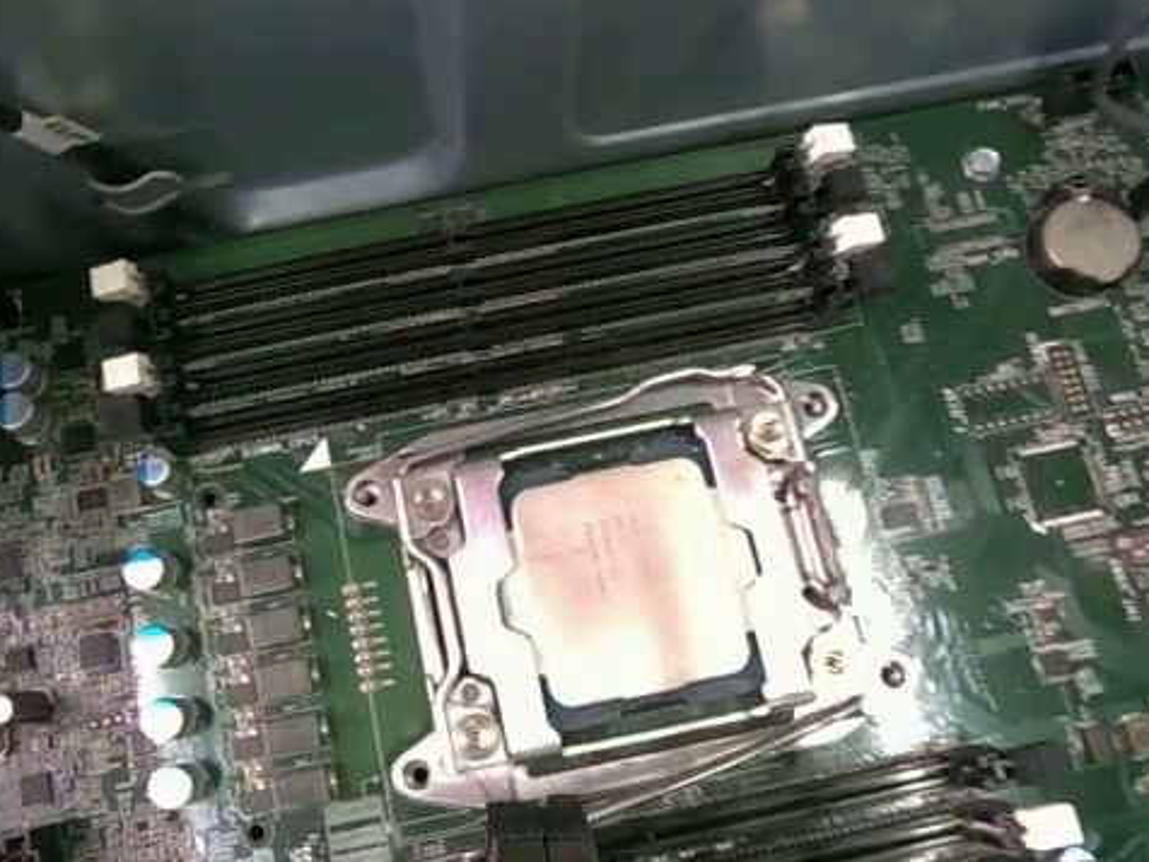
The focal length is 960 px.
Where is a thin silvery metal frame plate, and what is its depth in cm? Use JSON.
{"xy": [493, 744], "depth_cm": 17.9}
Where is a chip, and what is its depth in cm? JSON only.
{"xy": [37, 788], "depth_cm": 18.3}
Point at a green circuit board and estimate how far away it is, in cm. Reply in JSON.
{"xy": [1029, 426], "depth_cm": 19.8}
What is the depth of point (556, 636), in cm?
18.2
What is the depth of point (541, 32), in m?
0.17
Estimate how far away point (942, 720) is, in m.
0.18
